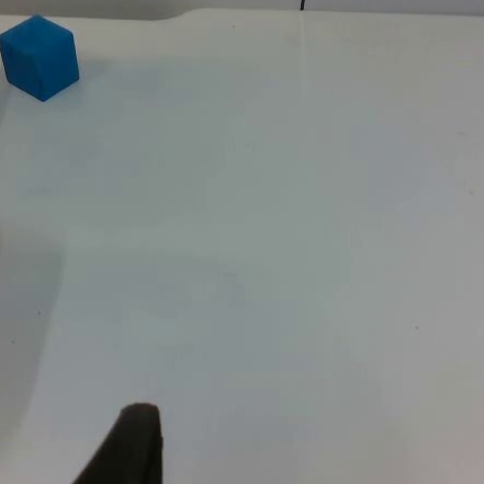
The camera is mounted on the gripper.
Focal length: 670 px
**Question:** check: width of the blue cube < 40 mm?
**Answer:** nope

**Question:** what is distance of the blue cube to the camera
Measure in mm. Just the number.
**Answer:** 593

